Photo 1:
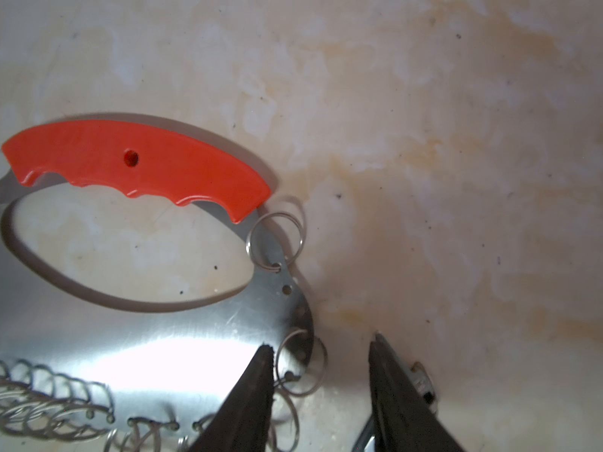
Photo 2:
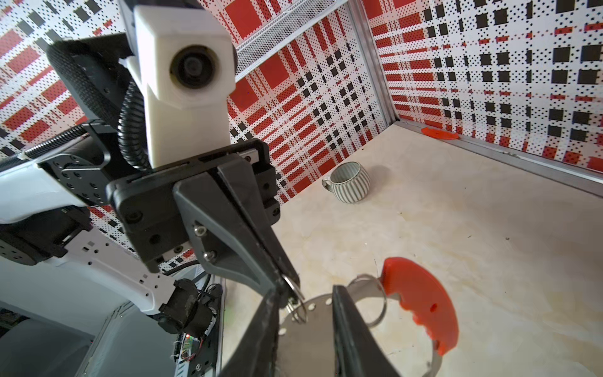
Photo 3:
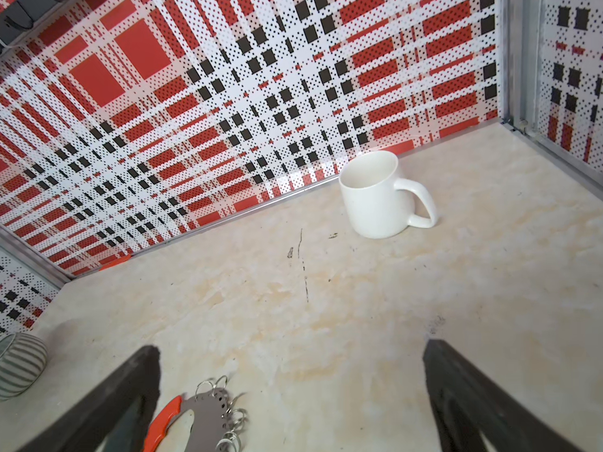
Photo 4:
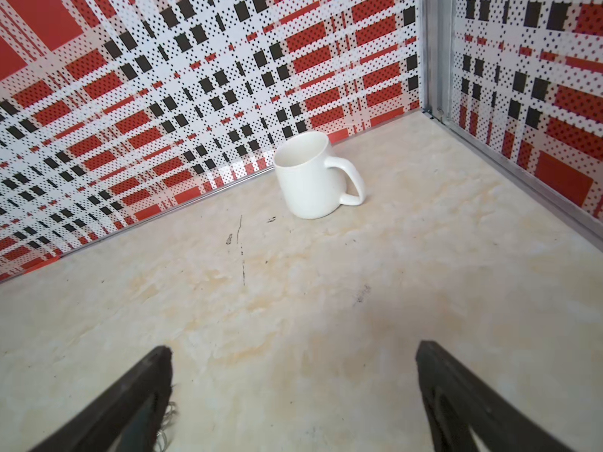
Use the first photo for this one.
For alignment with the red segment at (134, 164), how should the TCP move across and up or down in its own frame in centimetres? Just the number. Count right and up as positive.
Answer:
(-7.8, +5.9)
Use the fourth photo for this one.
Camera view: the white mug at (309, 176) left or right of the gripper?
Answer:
right
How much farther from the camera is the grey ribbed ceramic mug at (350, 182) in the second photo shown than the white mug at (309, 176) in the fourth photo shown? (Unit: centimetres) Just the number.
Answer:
19.9
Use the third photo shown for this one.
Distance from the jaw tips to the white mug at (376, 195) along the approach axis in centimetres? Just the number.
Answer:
24.8
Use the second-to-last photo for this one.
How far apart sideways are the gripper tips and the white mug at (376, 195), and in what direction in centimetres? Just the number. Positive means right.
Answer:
+10.9
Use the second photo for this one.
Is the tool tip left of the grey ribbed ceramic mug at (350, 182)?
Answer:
yep
